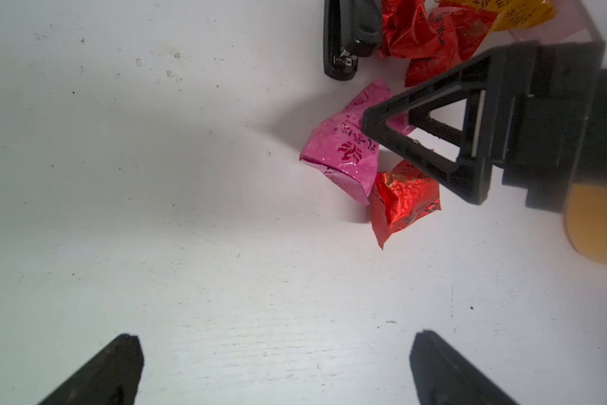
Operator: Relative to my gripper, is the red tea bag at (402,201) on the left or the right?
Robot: right
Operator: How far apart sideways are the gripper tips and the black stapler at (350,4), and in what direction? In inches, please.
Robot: right 2.1 inches
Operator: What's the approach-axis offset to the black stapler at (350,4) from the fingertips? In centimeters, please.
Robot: 18.8 centimeters
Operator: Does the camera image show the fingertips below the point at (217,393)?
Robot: no
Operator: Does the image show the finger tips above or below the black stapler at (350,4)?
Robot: below
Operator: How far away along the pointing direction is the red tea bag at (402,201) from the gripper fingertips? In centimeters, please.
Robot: 11.9 centimeters
